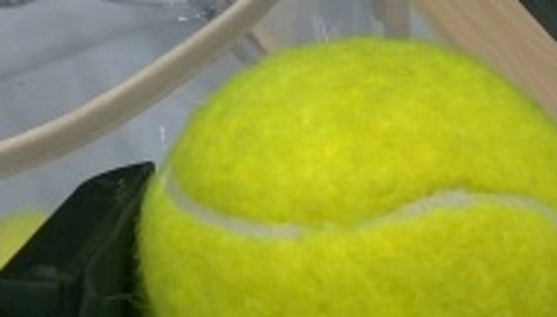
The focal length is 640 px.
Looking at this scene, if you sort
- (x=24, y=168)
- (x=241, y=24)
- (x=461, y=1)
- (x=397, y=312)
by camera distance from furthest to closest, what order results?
(x=461, y=1), (x=241, y=24), (x=24, y=168), (x=397, y=312)

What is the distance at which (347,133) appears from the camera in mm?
72

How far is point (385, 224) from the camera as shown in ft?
0.221

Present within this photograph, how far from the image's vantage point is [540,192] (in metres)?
0.073

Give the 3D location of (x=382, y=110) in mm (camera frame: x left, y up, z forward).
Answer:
(-12, 6, 73)

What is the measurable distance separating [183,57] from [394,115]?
96 millimetres

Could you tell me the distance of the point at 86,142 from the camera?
0.490 ft

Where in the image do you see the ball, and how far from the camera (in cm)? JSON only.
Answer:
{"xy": [376, 271], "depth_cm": 6.6}

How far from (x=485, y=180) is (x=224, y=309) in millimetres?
33

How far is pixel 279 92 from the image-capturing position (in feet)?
0.261

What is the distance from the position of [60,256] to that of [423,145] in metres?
0.042

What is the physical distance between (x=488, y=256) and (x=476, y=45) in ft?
1.419

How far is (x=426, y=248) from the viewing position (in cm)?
6.7

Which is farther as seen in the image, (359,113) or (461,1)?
(461,1)

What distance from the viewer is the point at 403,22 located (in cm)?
24.8

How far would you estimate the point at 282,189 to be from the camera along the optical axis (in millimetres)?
71

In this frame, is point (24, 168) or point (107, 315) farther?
point (24, 168)

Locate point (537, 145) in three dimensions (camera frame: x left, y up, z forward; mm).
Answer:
(-32, 2, 77)
